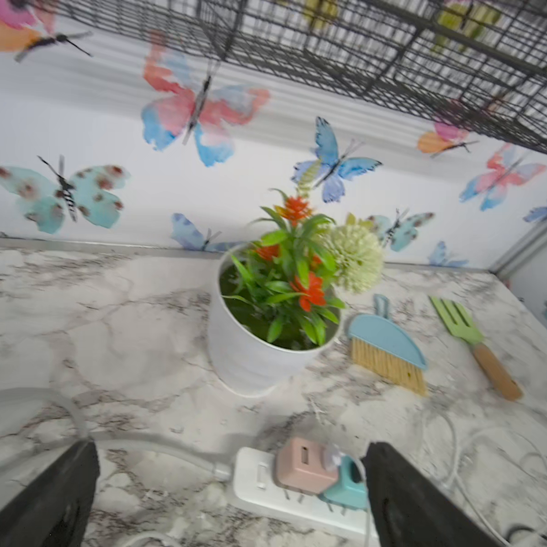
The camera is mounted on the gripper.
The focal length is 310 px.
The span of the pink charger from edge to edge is 5 cm.
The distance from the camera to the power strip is 27 cm.
